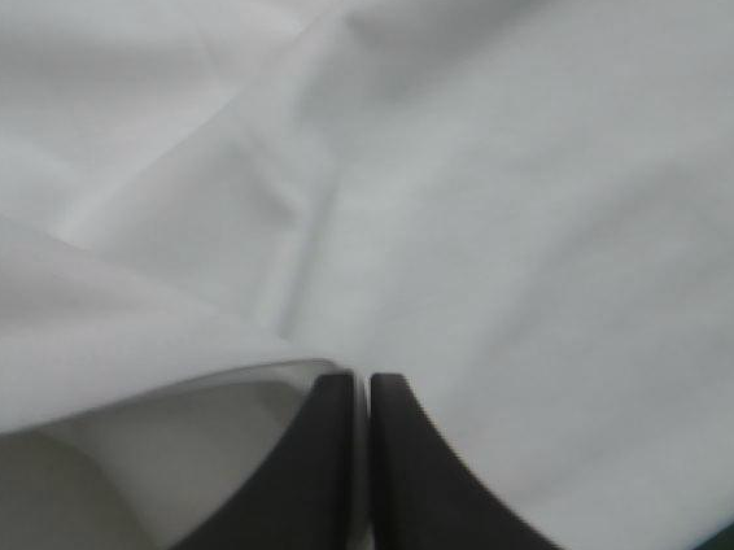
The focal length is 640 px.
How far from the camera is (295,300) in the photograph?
0.626ft

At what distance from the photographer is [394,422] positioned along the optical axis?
9.7 centimetres

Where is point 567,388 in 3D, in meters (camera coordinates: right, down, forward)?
(0.063, 0.035, 0.204)

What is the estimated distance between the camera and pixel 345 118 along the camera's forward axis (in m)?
0.198

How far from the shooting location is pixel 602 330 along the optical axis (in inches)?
8.15

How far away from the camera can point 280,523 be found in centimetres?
7.2

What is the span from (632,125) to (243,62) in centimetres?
12.6

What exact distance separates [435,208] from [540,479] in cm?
8.9

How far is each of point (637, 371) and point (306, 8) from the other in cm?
15.5

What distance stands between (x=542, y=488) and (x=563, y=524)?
0.013 meters

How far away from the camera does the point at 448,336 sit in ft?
0.640

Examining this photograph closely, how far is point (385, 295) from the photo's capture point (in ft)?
0.637

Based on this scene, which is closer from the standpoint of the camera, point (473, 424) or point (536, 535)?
point (536, 535)

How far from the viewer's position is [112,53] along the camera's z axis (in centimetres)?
18.3

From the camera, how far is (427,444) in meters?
0.091

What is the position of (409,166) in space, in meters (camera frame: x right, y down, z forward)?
(0.013, -0.034, 0.201)

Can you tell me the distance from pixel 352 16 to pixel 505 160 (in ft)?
0.213

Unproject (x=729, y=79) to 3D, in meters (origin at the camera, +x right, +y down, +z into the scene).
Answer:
(0.122, -0.066, 0.218)

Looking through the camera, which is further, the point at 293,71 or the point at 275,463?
the point at 293,71

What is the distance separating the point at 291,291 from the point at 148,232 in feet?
0.146
